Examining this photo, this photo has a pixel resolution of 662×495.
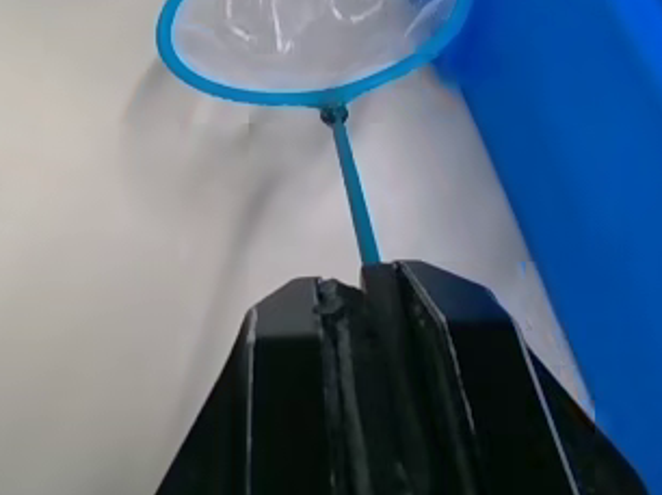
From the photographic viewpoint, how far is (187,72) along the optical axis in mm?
197

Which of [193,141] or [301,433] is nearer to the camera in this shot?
[301,433]

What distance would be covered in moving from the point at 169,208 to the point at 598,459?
0.171m

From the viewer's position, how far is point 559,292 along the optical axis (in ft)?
0.708

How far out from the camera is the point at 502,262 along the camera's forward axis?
0.225 metres

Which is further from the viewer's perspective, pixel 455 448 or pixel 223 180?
pixel 223 180

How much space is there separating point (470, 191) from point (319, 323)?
0.167 metres

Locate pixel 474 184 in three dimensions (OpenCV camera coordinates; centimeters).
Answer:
(4.0, -1.8, 23.8)

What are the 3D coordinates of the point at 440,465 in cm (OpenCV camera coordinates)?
(0.8, 1.7, 6.6)

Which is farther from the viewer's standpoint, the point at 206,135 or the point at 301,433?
the point at 206,135

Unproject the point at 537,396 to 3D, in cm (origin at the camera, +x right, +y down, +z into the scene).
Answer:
(1.6, 1.2, 6.9)

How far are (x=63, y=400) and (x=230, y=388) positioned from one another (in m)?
0.133

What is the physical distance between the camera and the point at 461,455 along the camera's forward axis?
0.210ft

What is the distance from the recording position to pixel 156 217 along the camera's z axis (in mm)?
221

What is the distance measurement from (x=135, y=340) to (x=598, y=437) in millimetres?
150

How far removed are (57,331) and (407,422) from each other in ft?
0.491

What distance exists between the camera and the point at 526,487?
0.203 feet

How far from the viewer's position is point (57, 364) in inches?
7.71

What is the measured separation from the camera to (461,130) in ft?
0.814

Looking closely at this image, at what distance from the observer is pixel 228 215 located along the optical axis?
0.733 ft
